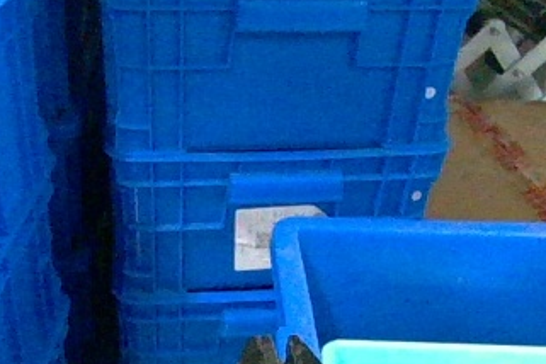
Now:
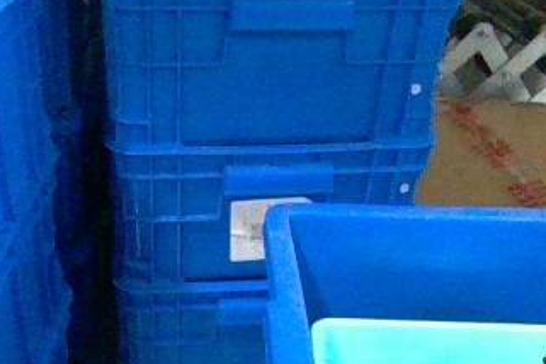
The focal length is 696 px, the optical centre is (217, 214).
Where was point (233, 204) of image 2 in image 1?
[238, 213]
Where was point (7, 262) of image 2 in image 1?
[0, 279]
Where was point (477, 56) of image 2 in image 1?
[487, 54]
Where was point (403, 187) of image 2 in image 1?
[416, 195]
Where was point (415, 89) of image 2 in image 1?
[430, 93]
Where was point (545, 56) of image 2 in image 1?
out of view
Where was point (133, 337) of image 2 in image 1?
[133, 348]
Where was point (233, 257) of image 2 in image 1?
[238, 267]
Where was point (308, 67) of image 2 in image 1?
[317, 70]
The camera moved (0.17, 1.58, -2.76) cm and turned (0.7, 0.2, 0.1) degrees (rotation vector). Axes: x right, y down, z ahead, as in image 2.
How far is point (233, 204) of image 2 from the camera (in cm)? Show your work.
Same point in image 1: (238, 213)
Lens distortion: small
Corrected for the turn = (238, 213) rotated by (-0.7, -0.2, -0.1) degrees = (236, 221)
Disparity in y = 221 − 204 = 17 px
Pixels from centre = 221 − 214 = 7 px
Depth = (focal length × move down − pixels from centre × move ahead) / disparity = (696 × 1.58 − 7 × (-2.76)) / 17 = (1099.68 − (-19.32)) / 17 = 1119 / 17 = 65.8 cm
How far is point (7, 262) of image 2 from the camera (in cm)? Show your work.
Same point in image 1: (0, 279)
Lens distortion: small
Corrected for the turn = (0, 279) rotated by (-0.7, -0.2, -0.1) degrees = (-3, 288)
Disparity in y = 288 − 262 = 26 px
Pixels from centre = 288 − 214 = 74 px
Depth = (focal length × move down − pixels from centre × move ahead) / disparity = (696 × 1.58 − 74 × (-2.76)) / 26 = (1099.68 − (-204.24)) / 26 = 1303.92 / 26 = 50.2 cm
